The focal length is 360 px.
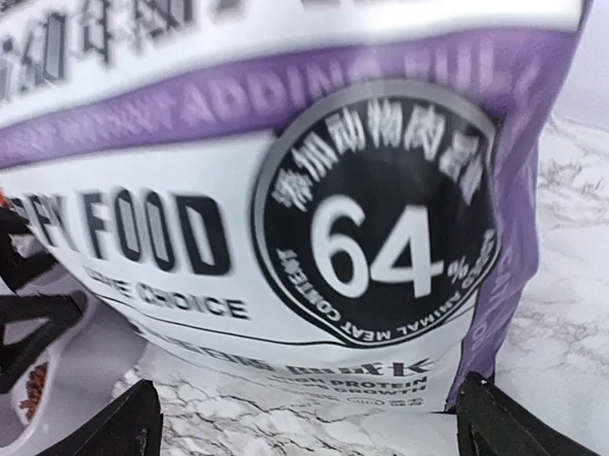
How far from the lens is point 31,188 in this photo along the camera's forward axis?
9.3 cm

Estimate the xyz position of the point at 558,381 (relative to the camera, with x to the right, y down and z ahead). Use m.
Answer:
(0.156, 0.095, 0.166)

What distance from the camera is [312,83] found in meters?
0.058

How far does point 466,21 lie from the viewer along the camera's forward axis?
0.047m

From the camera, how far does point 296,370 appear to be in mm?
106

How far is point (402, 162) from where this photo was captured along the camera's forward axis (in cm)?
6.0

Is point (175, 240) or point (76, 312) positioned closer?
point (175, 240)

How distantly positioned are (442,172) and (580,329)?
213 mm

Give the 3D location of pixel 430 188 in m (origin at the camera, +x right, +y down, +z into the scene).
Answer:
(0.023, -0.007, 0.061)

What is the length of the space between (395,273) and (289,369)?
0.056 metres

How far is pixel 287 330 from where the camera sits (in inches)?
3.46

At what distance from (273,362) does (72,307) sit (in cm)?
11.7

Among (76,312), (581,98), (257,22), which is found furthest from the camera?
(581,98)

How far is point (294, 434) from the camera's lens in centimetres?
18.9

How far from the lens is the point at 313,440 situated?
18.5 cm

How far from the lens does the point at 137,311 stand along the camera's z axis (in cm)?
10.7

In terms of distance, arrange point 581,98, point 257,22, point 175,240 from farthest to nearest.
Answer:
1. point 581,98
2. point 175,240
3. point 257,22

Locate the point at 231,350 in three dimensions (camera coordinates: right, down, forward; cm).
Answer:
(-2.2, 3.8, 10.3)

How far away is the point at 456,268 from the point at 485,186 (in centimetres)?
1.9

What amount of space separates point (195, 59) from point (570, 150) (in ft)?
1.165

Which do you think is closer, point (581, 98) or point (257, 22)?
point (257, 22)

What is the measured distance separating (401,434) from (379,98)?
19.0 cm

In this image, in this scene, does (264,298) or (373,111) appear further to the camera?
(264,298)
